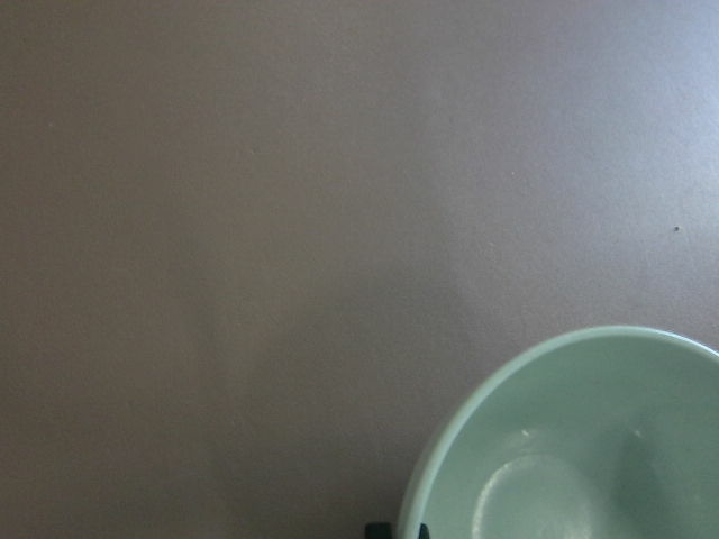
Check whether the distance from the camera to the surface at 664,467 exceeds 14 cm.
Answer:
yes
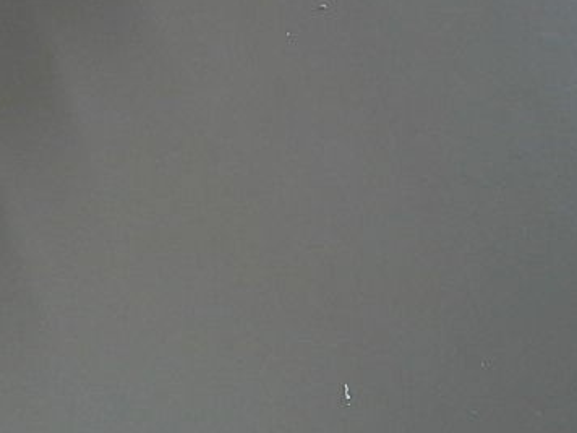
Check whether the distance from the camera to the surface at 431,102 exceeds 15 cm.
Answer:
yes
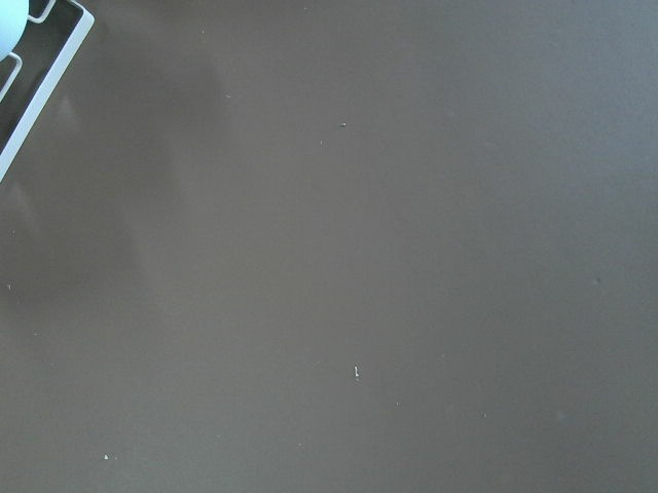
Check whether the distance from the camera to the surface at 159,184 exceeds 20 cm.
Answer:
yes
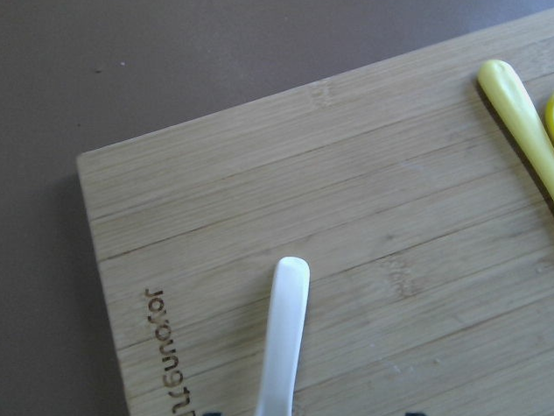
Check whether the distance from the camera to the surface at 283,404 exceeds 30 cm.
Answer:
no
